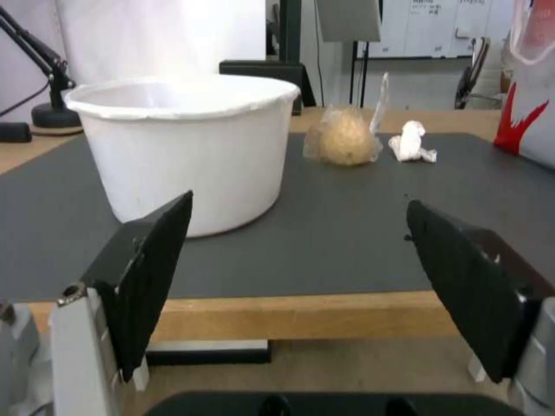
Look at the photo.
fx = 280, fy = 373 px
farther from lens, the spot at <253, 148> or the spot at <363, 362>: The spot at <363, 362>.
measured depth of the spot at <17, 58>: 74.3 centimeters.
the spot at <438, 94> distance to camera: 304.6 centimeters.
the spot at <155, 126> range from camera: 19.5 centimeters.
the spot at <210, 223> camera depth: 24.1 centimeters.
distance from the spot at <438, 94> to the spot at <210, 223>: 348.2 centimeters.
